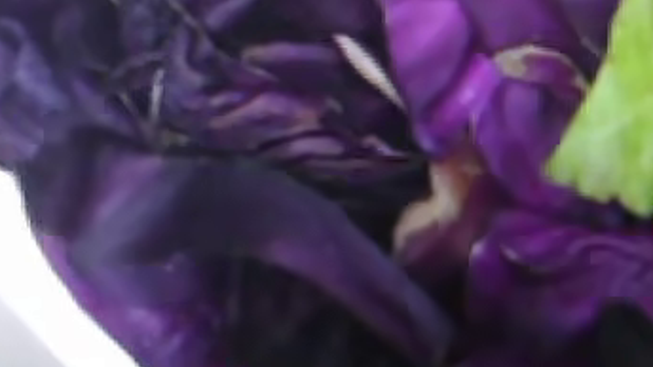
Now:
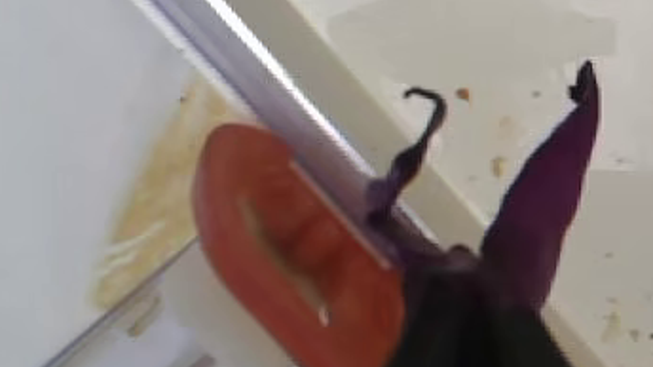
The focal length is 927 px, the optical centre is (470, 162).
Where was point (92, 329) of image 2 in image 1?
out of view
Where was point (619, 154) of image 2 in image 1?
out of view
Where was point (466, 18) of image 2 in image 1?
out of view
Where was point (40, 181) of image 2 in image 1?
out of view
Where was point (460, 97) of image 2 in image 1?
out of view
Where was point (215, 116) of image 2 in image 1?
out of view
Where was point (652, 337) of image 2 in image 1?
out of view
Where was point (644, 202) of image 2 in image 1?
out of view
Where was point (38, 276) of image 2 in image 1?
out of view
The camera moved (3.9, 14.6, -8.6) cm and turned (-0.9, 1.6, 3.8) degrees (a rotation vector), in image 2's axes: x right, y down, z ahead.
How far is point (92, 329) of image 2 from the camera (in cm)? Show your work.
Match in image 1: out of view, so can't triangulate
Depth ≈ 28.2 cm
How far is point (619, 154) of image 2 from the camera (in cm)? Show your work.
Match in image 1: out of view, so can't triangulate
Depth ≈ 27.1 cm
